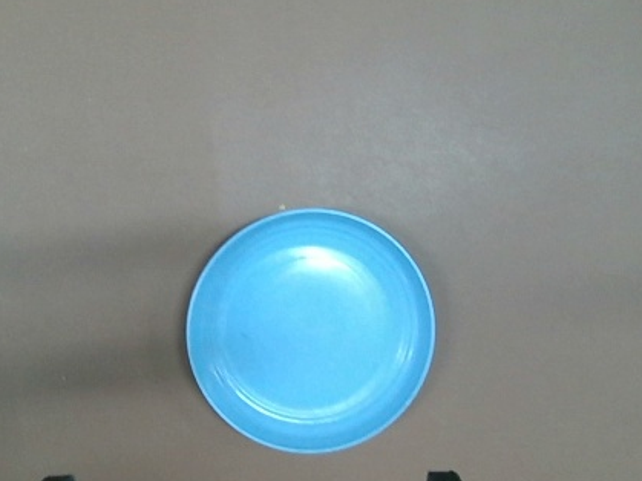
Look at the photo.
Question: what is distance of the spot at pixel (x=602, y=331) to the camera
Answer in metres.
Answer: 0.509 metres

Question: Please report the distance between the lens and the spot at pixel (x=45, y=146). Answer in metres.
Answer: 0.459 metres

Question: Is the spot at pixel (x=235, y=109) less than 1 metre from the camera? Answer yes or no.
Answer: yes

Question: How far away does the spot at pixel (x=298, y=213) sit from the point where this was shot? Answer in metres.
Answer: 0.465 metres

